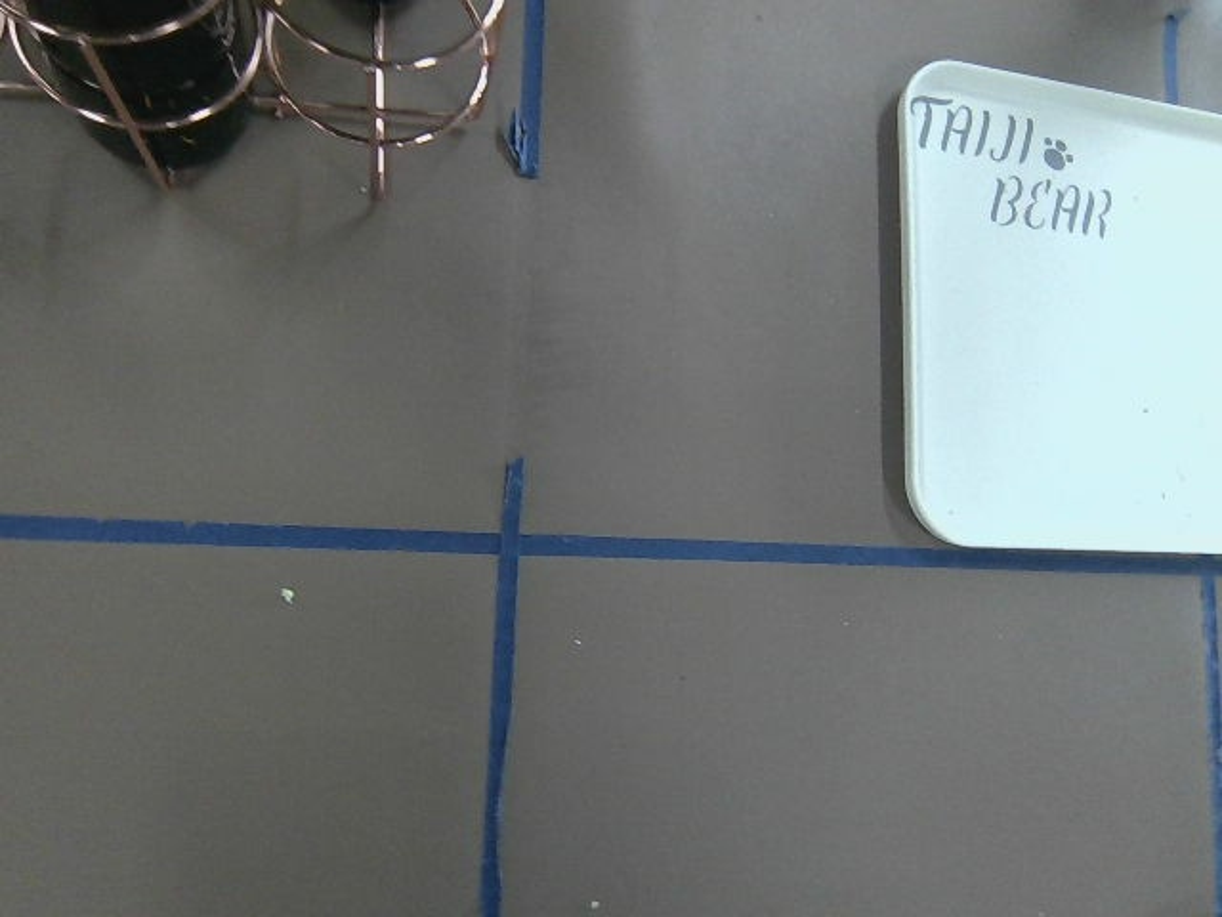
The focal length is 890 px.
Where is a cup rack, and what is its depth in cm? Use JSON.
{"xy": [375, 125], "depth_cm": 40.4}
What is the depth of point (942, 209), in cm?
48.4
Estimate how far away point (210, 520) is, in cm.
37.0
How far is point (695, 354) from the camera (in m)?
0.436
